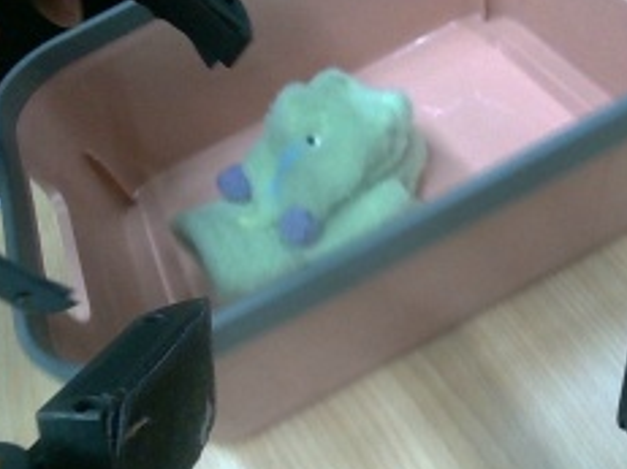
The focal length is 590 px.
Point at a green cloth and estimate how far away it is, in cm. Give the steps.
Position in the image: (324, 182)
Opposite edges: (189, 246), (412, 107)
Apparent span = √((412 − 189)² + (246 − 107)²) = 263 px
Real span ≈ 11.0 cm
Distance = focal length × real span / apparent span = 590 × 11.0 / 263 = 24.7 cm
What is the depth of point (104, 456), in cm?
6.9
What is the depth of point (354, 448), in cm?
22.9
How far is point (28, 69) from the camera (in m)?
0.266
